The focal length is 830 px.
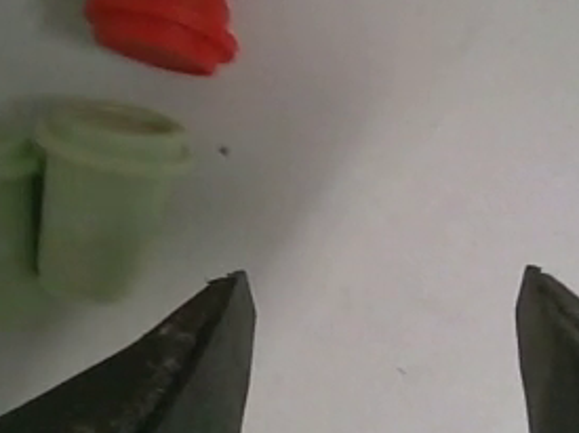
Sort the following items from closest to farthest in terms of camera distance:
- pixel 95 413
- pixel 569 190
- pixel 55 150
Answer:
pixel 95 413
pixel 55 150
pixel 569 190

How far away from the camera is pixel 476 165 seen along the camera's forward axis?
208 millimetres

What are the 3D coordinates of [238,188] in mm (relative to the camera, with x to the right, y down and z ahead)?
(-13, -7, 212)

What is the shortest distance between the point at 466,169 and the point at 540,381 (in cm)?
8.9

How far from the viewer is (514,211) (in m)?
0.208

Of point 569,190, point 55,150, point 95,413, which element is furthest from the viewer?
point 569,190

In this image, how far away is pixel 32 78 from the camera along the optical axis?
213 millimetres

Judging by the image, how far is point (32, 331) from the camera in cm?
21.9

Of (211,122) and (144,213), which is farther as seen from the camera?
(211,122)

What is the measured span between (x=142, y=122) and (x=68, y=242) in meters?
0.033

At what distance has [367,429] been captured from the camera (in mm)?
215

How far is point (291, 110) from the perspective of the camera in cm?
21.0

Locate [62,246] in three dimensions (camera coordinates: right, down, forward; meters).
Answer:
(-0.052, 0.007, 0.193)

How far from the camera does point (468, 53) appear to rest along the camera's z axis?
0.677 feet

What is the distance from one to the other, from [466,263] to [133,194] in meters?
0.085

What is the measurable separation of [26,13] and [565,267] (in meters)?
0.153

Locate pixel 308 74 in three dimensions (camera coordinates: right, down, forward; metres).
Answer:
(0.005, -0.036, 0.209)

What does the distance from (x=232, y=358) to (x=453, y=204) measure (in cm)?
9.6

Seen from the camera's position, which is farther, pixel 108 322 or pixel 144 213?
pixel 108 322

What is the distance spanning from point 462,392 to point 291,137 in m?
0.079

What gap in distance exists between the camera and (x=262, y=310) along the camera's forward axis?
215 millimetres

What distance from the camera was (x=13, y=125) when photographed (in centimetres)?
21.5

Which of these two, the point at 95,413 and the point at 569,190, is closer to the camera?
the point at 95,413
